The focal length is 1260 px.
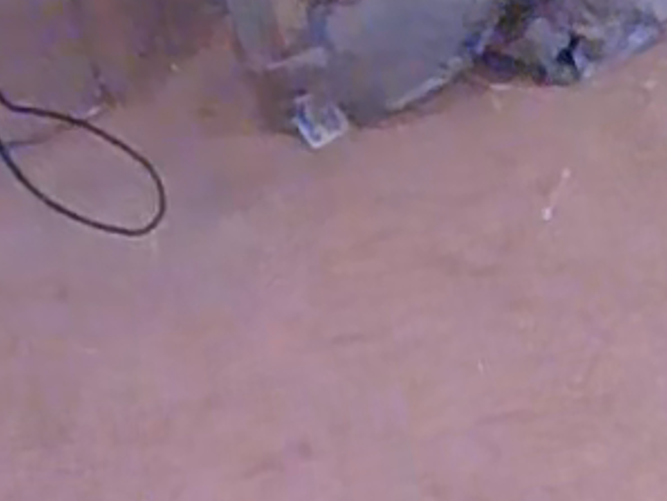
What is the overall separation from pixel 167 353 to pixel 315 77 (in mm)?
339

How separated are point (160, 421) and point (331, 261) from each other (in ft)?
0.725

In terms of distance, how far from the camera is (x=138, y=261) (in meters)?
1.207

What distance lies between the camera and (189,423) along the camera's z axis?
1.108 m

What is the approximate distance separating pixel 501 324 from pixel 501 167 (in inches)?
7.33

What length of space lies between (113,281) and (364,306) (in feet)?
0.767

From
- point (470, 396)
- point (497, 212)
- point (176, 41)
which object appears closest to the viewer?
point (470, 396)

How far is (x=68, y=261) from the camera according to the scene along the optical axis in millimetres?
1201

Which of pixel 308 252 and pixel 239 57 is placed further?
pixel 239 57

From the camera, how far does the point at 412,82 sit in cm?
131.3

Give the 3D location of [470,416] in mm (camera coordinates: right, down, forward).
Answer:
(121, 145, 1097)

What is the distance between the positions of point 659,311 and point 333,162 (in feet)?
1.175

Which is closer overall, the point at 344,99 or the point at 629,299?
the point at 629,299

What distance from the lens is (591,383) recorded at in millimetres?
1106

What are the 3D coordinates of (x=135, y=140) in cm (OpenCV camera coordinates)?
(-20.0, -11.3, 131.3)

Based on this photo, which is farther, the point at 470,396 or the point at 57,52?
the point at 57,52

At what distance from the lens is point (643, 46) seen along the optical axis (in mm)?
1331

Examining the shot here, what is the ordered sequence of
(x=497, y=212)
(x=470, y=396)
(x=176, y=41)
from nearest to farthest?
1. (x=470, y=396)
2. (x=497, y=212)
3. (x=176, y=41)

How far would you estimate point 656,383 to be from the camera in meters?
1.097

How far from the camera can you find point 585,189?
1249 millimetres

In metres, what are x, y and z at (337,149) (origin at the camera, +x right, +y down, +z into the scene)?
(0.006, -0.103, 1.284)

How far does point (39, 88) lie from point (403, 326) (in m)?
0.505

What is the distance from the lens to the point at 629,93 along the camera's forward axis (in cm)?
131.7
